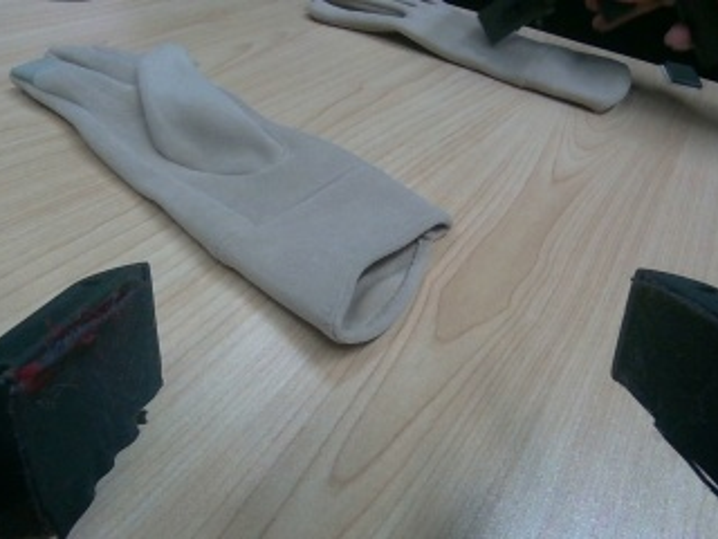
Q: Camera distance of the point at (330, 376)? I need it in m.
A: 0.146
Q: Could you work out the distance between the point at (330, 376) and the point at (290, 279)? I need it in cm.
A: 3.8
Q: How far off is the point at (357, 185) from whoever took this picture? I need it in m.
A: 0.213
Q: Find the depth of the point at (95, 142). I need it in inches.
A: 8.5
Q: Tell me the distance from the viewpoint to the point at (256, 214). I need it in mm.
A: 198
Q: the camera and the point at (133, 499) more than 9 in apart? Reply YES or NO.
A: NO
